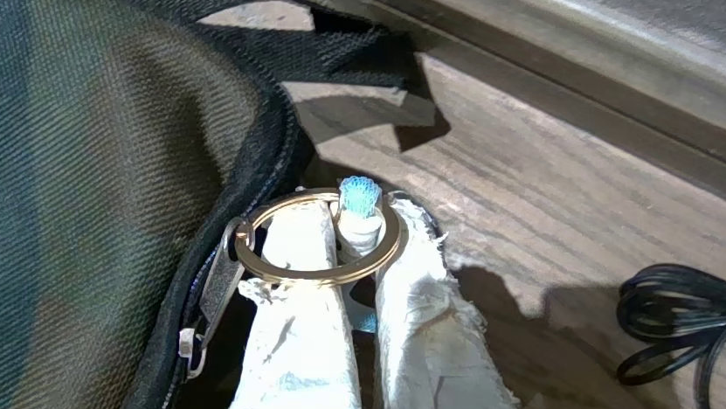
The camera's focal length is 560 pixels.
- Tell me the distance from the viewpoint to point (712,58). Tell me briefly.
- About 19.7 centimetres.
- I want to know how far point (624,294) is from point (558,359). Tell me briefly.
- Somewhere around 4.1 centimetres.
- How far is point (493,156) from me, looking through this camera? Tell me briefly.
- 28.1 centimetres from the camera.
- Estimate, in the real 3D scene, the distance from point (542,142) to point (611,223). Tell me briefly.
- Just about 4.8 centimetres.
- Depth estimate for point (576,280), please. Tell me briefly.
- About 26.8 centimetres from the camera.
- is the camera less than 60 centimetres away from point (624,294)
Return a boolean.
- True
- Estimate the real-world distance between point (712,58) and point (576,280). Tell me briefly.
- It's about 10.9 centimetres.
